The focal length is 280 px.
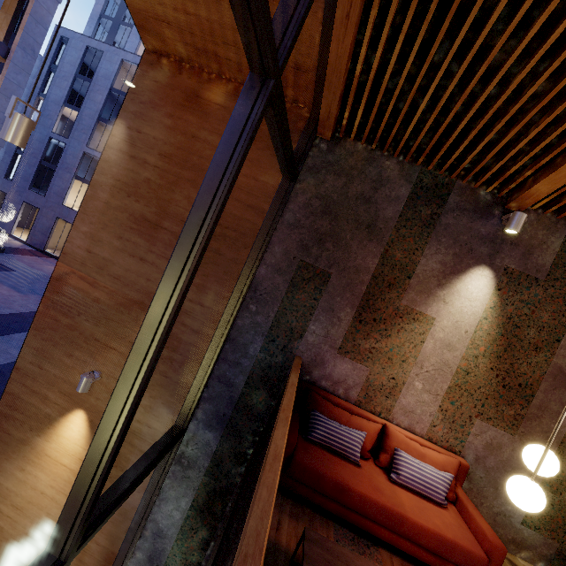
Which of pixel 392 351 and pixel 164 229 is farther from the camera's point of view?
pixel 164 229

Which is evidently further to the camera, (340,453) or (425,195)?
(425,195)

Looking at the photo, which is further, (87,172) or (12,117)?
(87,172)

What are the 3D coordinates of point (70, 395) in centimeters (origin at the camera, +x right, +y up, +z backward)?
(-331, -176, -441)

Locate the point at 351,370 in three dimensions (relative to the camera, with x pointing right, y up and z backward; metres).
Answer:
(0.95, -1.21, -3.92)

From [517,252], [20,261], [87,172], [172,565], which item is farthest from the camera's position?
[87,172]

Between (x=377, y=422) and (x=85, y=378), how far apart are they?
4.12 metres

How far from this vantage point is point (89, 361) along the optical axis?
14.4 feet

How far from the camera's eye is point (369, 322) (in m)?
3.90

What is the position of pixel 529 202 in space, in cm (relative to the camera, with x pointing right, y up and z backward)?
(305, 100, -350)

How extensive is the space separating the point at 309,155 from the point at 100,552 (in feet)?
22.0

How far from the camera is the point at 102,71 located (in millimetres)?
26938

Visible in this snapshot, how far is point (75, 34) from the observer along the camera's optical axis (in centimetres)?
2731

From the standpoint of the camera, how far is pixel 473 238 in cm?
376

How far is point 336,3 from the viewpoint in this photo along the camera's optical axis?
2.75 m

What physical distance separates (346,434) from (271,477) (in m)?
2.11

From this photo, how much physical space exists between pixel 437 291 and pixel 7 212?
127ft

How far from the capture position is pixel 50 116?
2752 cm

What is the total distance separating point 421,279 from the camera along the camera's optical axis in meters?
3.83

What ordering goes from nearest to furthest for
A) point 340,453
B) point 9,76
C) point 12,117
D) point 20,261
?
point 12,117 < point 340,453 < point 9,76 < point 20,261

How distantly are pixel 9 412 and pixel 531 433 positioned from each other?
764 centimetres

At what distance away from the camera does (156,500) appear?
13.9 ft

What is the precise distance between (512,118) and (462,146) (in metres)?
0.48
